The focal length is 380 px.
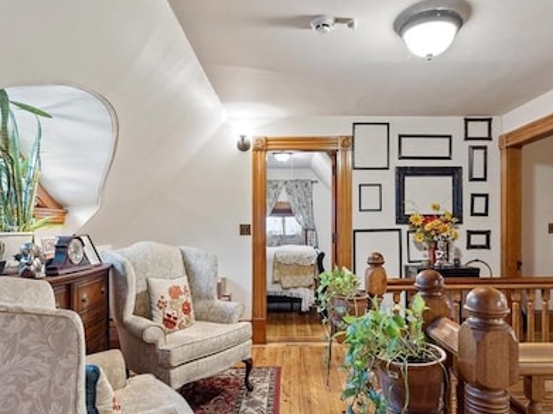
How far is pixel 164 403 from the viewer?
1.66 meters

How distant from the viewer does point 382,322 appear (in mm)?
1164

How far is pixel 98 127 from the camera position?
2.59 meters

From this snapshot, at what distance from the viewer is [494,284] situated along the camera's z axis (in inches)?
93.9

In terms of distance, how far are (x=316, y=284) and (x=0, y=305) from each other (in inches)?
153

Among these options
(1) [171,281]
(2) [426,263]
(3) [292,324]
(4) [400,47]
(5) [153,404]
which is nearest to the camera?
(5) [153,404]

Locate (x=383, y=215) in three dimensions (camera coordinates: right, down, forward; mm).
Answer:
(1101, 93, 3789)

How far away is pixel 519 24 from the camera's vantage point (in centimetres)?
200

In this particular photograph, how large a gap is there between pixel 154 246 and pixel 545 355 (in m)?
2.57

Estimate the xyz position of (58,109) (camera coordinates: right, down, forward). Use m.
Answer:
(-1.38, -0.61, 2.53)

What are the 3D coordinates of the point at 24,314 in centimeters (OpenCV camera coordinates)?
(-69, 30, 107)

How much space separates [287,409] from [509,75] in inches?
111

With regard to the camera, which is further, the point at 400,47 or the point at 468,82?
the point at 468,82

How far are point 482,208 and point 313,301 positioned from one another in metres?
2.18

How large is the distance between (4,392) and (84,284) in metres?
1.22

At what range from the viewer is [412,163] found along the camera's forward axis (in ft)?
12.4

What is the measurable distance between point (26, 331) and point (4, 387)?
0.17m

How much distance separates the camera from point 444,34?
189cm

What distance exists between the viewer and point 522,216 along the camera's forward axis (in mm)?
4003

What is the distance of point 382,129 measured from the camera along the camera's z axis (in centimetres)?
381

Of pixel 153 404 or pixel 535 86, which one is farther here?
pixel 535 86

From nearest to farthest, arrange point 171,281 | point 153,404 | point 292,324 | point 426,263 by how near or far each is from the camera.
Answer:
point 153,404
point 171,281
point 426,263
point 292,324
